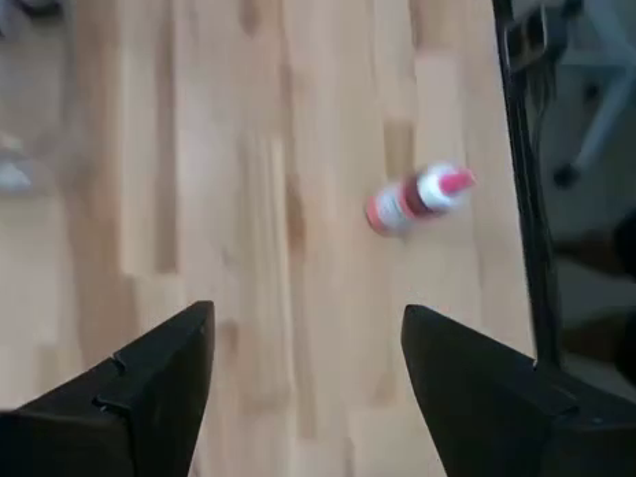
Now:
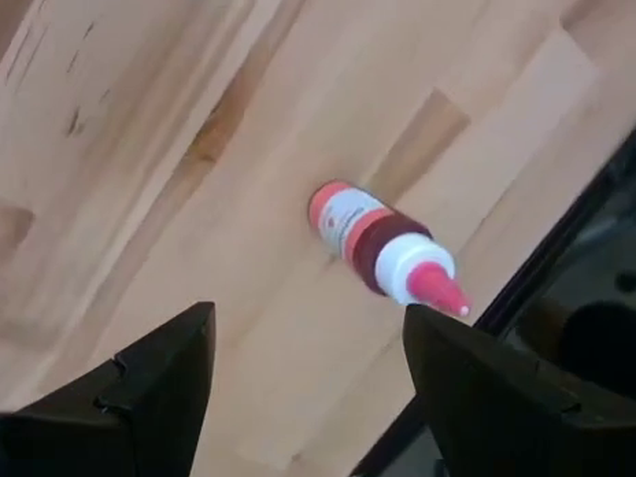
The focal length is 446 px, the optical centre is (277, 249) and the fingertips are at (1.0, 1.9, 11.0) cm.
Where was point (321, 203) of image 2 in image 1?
[373, 211]
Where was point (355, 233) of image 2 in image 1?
[402, 202]
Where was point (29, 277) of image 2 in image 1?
[252, 364]
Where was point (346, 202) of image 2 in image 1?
[385, 196]
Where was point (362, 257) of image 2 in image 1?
[414, 207]
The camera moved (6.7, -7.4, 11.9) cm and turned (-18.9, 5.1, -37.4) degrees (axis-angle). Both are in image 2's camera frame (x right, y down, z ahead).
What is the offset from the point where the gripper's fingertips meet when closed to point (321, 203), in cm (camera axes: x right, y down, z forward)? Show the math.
In image 1: (373, 211)
Lens distortion: small
With the camera's turn undone = (373, 211) rotated by (18.9, -5.1, 37.4) degrees = (390, 125)
Disparity in y = 125 − 203 = -78 px
Pixels from centre = 125 − 249 = -124 px
Depth = (focal length × move down − pixels from centre × move ahead) / disparity = (446 × (-7.4) − (-124) × 11.9) / (-78) = (-3300.4 − (-1475.6)) / (-78) = -1824.8 / (-78) = 23.4 cm
Right of the camera = (x − centre x) × depth / focal length = (321 − 277) × 23.4 / 446 = 2.3 cm
Down from the camera = (y − centre y) × depth / focal length = (203 − 249) × 23.4 / 446 = -2.4 cm
Offset = (right, down, depth) − fingertips = (2.3, -2.4, 23.4) − (1.0, 1.9, 11.0) = (1.3, -4.3, 12.4) cm
Would the fingertips close on that exact spot? no
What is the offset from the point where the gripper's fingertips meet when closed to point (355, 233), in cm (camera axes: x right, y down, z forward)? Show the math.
In image 1: (402, 202)
Lens distortion: small
With the camera's turn undone = (402, 202) rotated by (18.9, -5.1, 37.4) degrees = (419, 136)
Disparity in y = 136 − 233 = -97 px
Pixels from centre = 136 − 249 = -113 px
Depth = (focal length × move down − pixels from centre × move ahead) / disparity = (446 × (-7.4) − (-113) × 11.9) / (-97) = (-3300.4 − (-1344.7)) / (-97) = -1955.7 / (-97) = 20.2 cm
Right of the camera = (x − centre x) × depth / focal length = (355 − 277) × 20.2 / 446 = 3.5 cm
Down from the camera = (y − centre y) × depth / focal length = (233 − 249) × 20.2 / 446 = -0.7 cm
Offset = (right, down, depth) − fingertips = (3.5, -0.7, 20.2) − (1.0, 1.9, 11.0) = (2.5, -2.6, 9.2) cm
Would the fingertips close on that exact spot? no
